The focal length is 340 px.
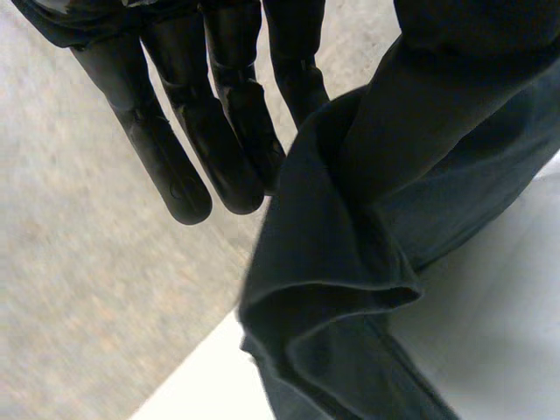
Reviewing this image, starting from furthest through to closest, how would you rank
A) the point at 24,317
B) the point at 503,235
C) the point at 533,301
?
the point at 24,317, the point at 503,235, the point at 533,301

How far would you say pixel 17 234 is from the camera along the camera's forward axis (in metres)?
0.640

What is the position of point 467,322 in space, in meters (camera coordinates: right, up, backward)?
(0.189, -0.111, -0.345)

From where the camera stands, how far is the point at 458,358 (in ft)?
1.078

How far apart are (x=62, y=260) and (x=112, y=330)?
0.563 feet

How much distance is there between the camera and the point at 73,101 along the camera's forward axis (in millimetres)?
687

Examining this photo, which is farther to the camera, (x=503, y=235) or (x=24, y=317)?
(x=24, y=317)

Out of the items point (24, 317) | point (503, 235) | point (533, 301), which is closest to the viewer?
point (533, 301)

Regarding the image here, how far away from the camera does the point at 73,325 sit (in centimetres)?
67.0

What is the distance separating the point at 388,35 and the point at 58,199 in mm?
974

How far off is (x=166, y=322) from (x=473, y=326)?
0.606 meters

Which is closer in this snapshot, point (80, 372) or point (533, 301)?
point (533, 301)

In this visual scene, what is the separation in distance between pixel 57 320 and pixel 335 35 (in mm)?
955

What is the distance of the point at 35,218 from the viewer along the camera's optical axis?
652 millimetres

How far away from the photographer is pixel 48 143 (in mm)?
667

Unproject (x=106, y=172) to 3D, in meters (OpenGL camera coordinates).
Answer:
(-0.360, 0.083, -0.705)

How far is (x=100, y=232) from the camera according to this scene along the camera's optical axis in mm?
696

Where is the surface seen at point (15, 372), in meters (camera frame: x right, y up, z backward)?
(-0.491, -0.295, -0.631)

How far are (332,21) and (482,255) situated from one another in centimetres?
80.4

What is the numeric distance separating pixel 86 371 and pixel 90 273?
0.193 metres

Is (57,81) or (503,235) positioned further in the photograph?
(57,81)

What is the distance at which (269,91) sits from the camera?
0.858 metres

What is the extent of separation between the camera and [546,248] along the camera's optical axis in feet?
1.123
